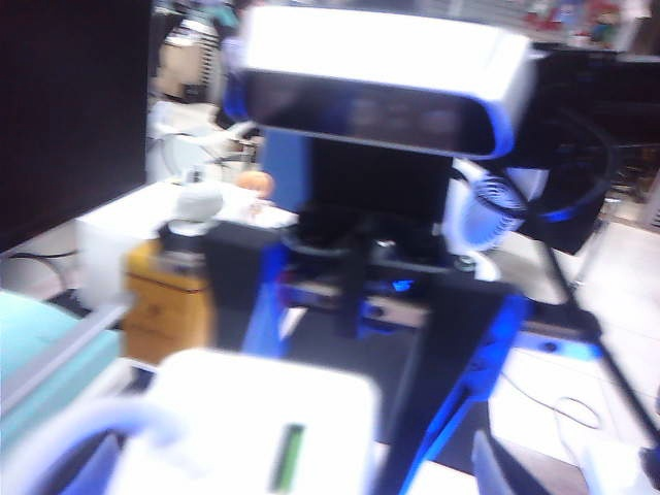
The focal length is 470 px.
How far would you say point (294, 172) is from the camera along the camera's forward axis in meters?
2.513

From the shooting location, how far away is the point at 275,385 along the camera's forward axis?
0.296 feet

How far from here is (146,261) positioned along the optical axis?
465 millimetres

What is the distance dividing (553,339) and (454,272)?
1.74 inches

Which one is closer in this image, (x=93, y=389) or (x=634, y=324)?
(x=93, y=389)

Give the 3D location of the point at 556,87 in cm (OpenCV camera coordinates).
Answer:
(10.7, -8.0, 23.2)

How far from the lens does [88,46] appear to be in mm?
372

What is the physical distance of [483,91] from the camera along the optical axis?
4.08 inches

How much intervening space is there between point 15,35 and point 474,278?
13.13 inches

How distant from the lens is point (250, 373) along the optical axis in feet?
0.303

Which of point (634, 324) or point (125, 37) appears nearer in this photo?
point (125, 37)

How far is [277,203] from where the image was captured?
8.537ft

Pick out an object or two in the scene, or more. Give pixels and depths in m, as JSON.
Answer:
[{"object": "charger", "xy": [258, 422], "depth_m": 0.086}]

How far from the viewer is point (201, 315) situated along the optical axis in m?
0.499

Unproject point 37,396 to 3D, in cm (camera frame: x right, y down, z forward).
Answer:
(-21.9, 10.7, 34.1)

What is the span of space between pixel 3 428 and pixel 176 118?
393.2 centimetres

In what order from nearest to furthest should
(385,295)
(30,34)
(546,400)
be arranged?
(385,295)
(30,34)
(546,400)

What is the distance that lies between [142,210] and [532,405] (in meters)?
1.652
